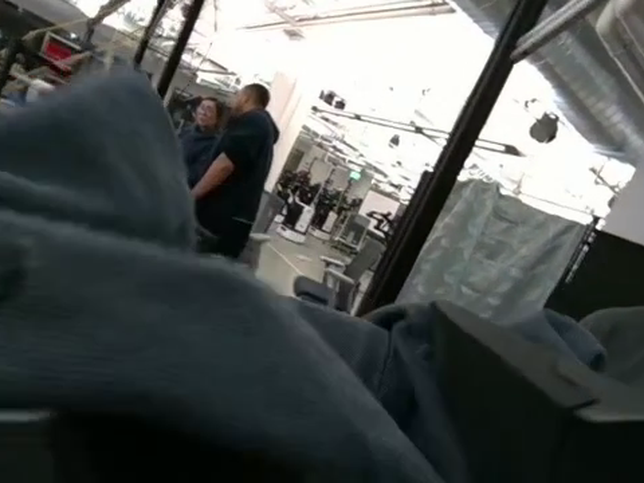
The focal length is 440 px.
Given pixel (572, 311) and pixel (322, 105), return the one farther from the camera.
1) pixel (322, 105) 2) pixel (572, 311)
1) pixel (322, 105)
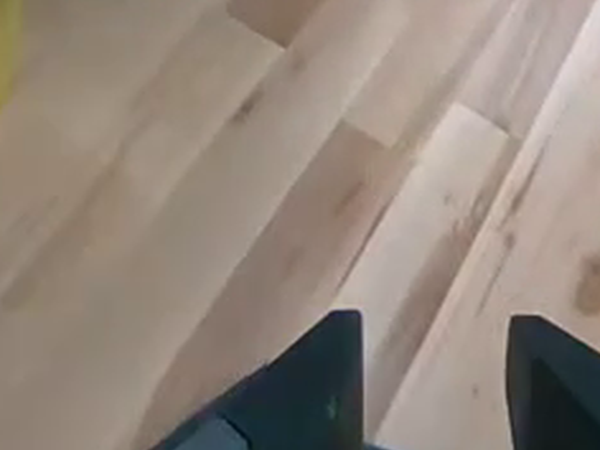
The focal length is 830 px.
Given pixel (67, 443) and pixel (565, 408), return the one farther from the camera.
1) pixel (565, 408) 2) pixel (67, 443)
2) pixel (67, 443)
